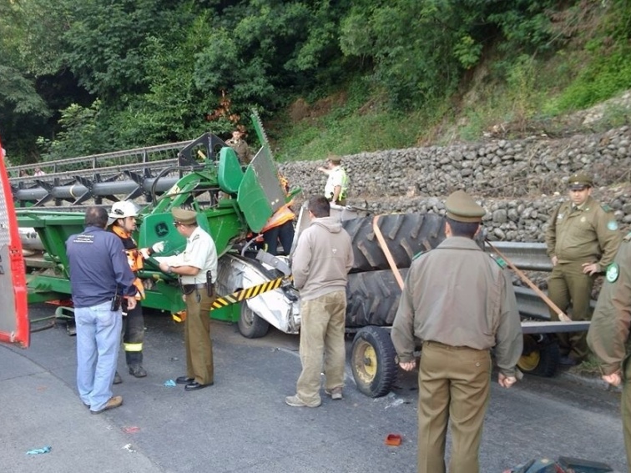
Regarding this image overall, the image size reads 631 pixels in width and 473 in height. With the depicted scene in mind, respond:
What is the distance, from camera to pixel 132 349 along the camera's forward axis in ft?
19.9

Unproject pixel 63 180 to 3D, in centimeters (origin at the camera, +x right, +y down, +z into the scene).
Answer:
(-423, -94, 1042)

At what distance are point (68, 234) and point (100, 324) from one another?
112 inches

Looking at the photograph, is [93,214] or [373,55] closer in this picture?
[93,214]

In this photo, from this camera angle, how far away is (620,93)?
10.5 meters

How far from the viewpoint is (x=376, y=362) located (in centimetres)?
524

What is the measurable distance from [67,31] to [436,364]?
79.3 ft

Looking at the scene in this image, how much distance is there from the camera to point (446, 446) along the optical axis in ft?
14.3

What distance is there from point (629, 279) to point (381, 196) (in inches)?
394

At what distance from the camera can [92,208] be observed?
531cm

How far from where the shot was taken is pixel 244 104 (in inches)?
823

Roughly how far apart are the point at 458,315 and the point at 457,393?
427 millimetres

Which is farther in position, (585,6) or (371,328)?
(585,6)

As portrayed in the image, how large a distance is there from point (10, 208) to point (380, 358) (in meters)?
3.30

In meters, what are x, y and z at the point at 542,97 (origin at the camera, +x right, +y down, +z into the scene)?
(4.44, -2.73, 12.18)

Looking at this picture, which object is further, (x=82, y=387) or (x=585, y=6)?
(x=585, y=6)

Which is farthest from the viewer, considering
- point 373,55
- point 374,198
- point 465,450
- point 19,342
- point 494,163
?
point 373,55

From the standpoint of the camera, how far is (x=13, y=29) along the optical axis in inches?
1025

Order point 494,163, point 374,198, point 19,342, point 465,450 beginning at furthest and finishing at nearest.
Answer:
point 374,198 > point 494,163 > point 19,342 > point 465,450

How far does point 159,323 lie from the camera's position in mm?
8252

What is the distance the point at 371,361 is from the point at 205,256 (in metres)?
1.74

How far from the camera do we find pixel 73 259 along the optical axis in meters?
5.17

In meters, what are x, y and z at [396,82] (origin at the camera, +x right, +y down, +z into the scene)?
(2.14, -4.06, 16.33)
